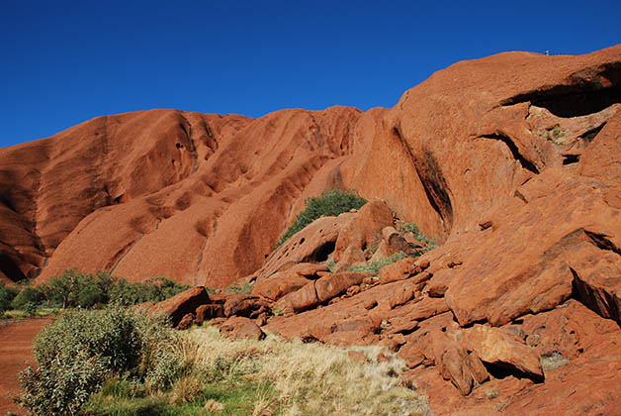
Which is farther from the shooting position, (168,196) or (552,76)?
(168,196)

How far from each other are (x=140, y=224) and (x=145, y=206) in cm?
249

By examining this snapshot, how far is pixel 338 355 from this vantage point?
6.70 meters

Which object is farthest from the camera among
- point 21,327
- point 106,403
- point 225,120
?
point 225,120

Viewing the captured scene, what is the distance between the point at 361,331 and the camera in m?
7.56

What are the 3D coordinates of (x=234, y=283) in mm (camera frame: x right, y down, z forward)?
(-5010, 5010, 24891)

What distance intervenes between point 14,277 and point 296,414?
126ft

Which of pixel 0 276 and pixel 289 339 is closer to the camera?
pixel 289 339

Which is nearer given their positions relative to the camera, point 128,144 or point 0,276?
point 0,276

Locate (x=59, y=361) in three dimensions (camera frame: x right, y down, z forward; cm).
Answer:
(-323, 197, 484)

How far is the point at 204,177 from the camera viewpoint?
43.8 metres

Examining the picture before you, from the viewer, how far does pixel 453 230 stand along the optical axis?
1282 cm

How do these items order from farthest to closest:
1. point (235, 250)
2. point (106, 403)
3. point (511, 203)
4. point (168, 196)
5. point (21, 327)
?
point (168, 196), point (235, 250), point (21, 327), point (511, 203), point (106, 403)

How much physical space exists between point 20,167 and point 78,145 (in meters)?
7.53

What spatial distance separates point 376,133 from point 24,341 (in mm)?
20372

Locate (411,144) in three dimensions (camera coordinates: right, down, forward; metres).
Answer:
(4.38, -2.76, 16.25)

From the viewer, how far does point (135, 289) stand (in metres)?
21.0

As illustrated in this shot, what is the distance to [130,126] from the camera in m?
54.0

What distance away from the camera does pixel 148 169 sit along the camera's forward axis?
48.4 m

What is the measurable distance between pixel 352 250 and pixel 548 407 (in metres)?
12.5

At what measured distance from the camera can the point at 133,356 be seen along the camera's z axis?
6449mm

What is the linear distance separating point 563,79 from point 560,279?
7.90m

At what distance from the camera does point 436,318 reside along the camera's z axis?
7.07 metres
